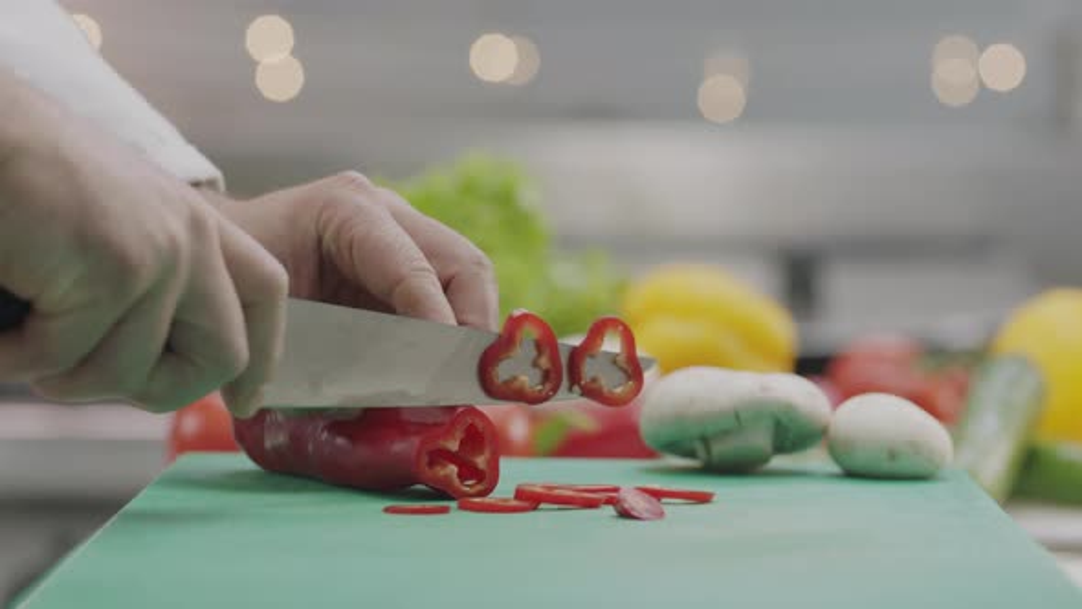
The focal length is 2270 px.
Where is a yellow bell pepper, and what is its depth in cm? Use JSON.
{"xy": [708, 321], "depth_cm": 141.9}
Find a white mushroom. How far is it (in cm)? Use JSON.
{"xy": [732, 417], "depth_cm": 102.3}
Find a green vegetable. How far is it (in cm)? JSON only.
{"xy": [518, 241], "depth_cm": 139.5}
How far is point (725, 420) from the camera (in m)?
1.02
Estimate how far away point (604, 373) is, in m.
1.00
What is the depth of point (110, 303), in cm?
74.0
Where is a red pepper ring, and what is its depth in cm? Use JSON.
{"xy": [510, 349], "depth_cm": 96.6}
